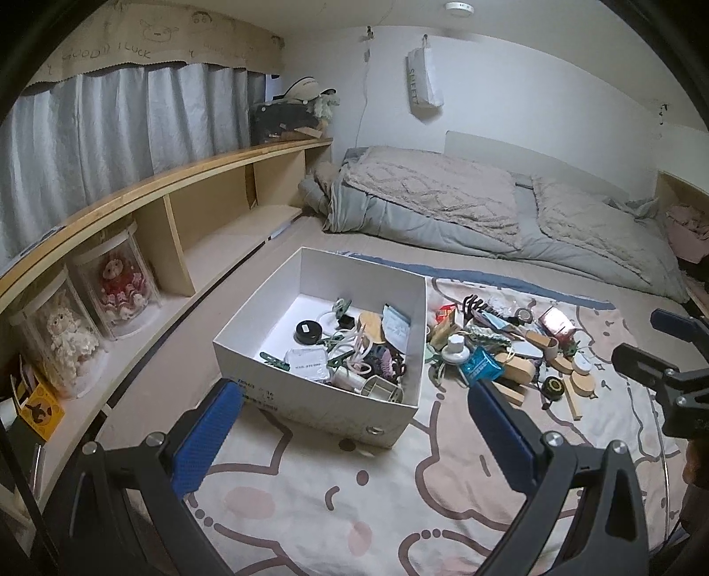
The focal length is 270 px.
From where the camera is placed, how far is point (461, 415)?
37.7 cm

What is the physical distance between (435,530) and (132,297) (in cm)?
68.3

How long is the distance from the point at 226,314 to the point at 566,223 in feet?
3.96

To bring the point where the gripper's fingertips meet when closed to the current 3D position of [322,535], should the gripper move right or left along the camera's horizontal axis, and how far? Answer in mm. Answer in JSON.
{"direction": "left", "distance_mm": 33}

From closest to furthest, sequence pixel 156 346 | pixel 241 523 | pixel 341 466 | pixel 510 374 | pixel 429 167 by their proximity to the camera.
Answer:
pixel 241 523, pixel 341 466, pixel 510 374, pixel 156 346, pixel 429 167

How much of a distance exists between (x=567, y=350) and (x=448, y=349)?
0.31 meters

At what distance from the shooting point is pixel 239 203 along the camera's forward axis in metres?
1.03

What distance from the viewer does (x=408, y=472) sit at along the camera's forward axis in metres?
0.30

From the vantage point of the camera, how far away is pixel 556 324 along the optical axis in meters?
0.49

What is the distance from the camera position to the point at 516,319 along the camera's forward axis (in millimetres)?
510

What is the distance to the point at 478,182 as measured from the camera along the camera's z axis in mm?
935

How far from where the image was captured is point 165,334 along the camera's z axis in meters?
0.50

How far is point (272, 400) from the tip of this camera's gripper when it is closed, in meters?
0.26

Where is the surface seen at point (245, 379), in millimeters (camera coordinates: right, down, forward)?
(-140, 100, 329)

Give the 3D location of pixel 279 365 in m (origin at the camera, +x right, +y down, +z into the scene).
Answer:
(-0.114, 0.098, 0.412)

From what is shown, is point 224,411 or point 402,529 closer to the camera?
point 224,411

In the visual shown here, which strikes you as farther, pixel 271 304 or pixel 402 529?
pixel 271 304

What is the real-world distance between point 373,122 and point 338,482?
138.2 centimetres

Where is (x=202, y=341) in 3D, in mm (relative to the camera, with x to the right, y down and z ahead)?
(-303, 78, 490)

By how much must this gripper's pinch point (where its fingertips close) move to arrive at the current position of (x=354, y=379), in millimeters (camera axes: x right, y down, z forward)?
(5, 78, 265)

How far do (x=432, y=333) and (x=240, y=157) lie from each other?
0.65 metres

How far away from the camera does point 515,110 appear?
0.87 metres

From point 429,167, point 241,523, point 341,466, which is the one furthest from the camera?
point 429,167

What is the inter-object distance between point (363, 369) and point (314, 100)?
1108 millimetres

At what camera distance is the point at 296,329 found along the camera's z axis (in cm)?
48.9

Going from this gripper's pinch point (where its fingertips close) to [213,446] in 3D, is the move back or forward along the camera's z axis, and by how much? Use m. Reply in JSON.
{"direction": "back", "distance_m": 0.050}

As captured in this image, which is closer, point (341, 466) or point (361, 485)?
point (361, 485)
